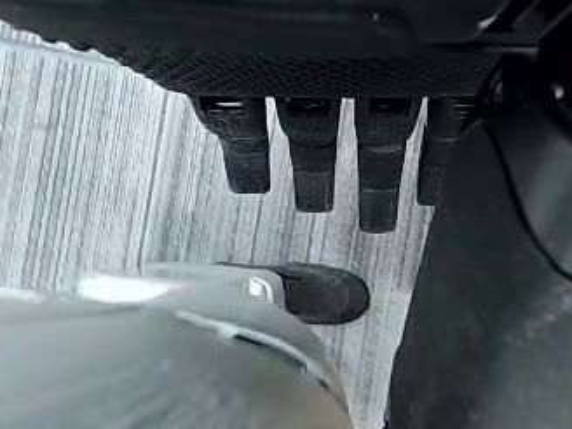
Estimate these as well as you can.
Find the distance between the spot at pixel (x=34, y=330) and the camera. Around 0.092m
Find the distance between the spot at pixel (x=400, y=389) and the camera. Around 0.080m
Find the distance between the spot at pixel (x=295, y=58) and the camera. Around 0.077m
